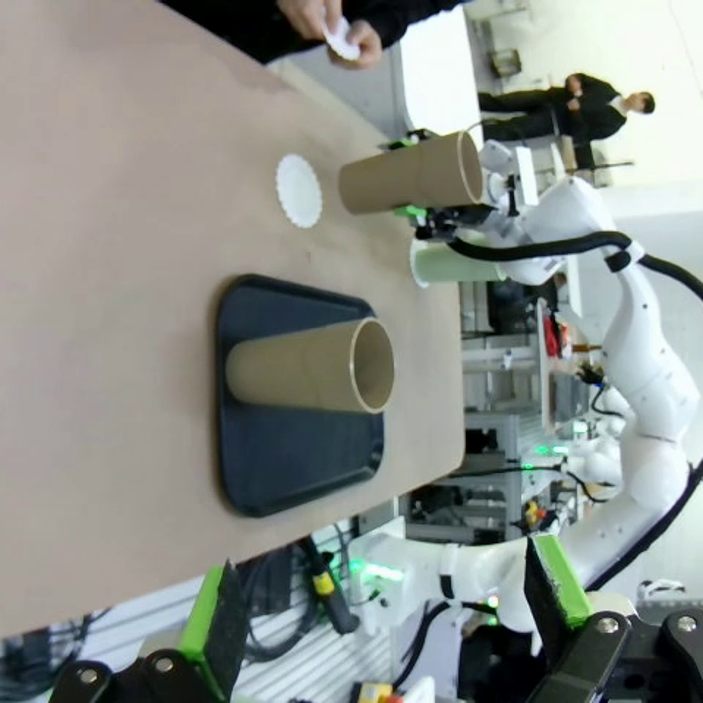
Would the pale mint green tumbler need a longer hook than the tan cup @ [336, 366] to pull it in to the camera?

Yes

Moving the pale mint green tumbler and the tan cup only sideways so that one eclipses the other as seen from the camera, which does the eclipsing, the tan cup or the pale mint green tumbler?

The tan cup

